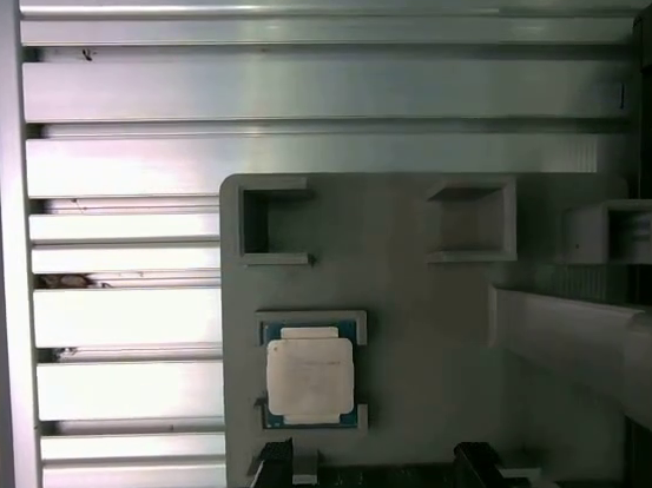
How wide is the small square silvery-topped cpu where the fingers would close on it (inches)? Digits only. 1.7
